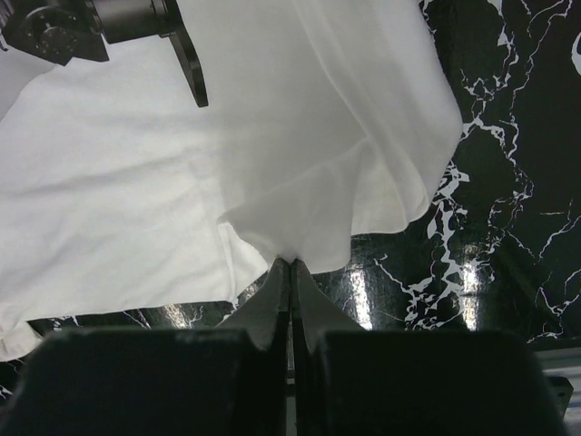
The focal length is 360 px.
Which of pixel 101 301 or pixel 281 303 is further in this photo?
pixel 101 301

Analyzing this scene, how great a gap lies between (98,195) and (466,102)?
0.24 meters

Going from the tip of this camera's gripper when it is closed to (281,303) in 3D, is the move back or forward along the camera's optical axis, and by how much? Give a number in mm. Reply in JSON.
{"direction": "back", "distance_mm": 53}

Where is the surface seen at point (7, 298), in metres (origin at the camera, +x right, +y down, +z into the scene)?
(-0.247, 0.066, 0.303)

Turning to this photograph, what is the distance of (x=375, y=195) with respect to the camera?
0.739ft

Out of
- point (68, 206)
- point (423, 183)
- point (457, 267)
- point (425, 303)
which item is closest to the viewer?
point (423, 183)

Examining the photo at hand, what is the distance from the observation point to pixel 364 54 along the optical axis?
0.598ft

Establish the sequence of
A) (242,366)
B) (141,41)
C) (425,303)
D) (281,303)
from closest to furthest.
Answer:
(242,366)
(281,303)
(141,41)
(425,303)

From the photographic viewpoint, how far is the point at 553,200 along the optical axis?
238 millimetres

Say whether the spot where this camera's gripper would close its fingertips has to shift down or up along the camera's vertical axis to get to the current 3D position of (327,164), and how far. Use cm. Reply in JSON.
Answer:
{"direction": "up", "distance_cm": 5.4}

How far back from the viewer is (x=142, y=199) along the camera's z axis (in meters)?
0.24

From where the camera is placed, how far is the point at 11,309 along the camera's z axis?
1.019ft

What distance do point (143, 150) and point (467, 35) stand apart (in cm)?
19.9

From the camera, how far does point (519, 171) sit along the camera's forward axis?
22.7 cm

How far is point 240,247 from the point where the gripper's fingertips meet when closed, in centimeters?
12.4

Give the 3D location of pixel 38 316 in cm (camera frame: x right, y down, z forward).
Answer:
(-22.9, 8.5, 31.4)

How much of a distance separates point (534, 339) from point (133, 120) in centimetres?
36.5

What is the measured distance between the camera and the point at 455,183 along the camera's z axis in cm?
23.4

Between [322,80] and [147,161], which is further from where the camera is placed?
[147,161]

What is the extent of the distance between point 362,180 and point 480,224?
0.10 meters

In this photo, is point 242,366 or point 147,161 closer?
point 242,366

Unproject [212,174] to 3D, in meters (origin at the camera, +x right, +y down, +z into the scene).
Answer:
(-0.053, -0.031, 0.234)

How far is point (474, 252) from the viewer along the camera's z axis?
26.3 centimetres

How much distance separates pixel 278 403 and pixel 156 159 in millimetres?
202

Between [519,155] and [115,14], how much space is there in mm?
248

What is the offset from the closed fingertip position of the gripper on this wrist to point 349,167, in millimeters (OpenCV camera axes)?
(35, -51, 62)

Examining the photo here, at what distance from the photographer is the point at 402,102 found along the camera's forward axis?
0.632 ft
